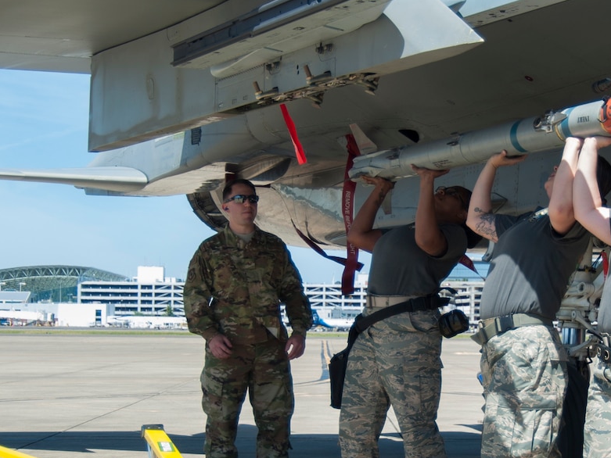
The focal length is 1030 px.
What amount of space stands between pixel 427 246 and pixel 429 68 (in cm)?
139

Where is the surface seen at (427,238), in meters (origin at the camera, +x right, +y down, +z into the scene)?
(0.62, 0.05, 5.22)

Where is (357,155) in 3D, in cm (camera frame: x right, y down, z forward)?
(34, -46, 667)

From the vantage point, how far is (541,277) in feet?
14.3

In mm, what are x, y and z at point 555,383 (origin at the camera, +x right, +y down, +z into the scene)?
(1049, 648, 4214)

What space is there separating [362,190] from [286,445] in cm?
300

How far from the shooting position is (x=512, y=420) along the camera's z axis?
416 cm

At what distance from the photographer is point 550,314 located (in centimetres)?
434

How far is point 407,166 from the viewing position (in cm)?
562

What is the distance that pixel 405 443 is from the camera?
5017 millimetres

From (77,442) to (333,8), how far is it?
689cm

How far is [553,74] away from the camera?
5.75 metres

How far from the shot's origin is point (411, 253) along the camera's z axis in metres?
5.35

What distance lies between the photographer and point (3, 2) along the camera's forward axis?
6.03 m

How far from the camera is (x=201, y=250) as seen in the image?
6.42 metres

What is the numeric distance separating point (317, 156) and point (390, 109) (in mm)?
1267

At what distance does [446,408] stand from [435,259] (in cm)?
985

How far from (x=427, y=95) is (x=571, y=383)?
6.51 ft
